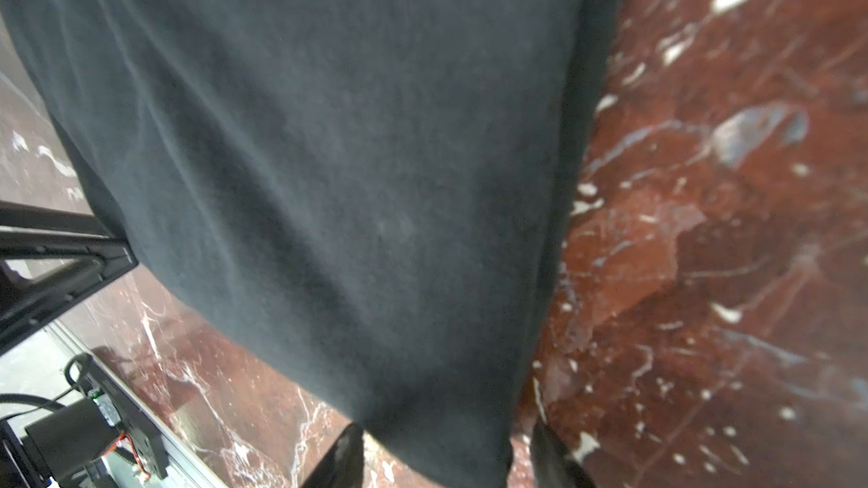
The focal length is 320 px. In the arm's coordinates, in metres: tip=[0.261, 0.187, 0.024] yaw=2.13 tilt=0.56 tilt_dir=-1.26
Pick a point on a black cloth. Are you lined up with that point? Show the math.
Black cloth: pixel (323, 131)
Where the gripper would land: (447, 427)
Gap right in the image ≈ -0.027 m
Gap up in the image ≈ 0.079 m
Image right, in the arm's axes = (cos(yaw), sin(yaw)) = (cos(2.13), sin(2.13)) = (-0.531, 0.848)
Image up, in the arm's axes = (-sin(yaw), cos(yaw)) = (-0.848, -0.531)
Move = gap right × image right + gap up × image up = -0.027 × (-0.531, 0.848) + 0.079 × (-0.848, -0.531) = (-0.053, -0.065) m
Goal = tip + move = (0.261, 0.187) + (-0.053, -0.065) = (0.208, 0.122) m
Distance to move = √((-0.053)² + (-0.065)²) = 0.084 m
Lined up (within 0.02 m)? 0.084 ≥ 0.02, so no
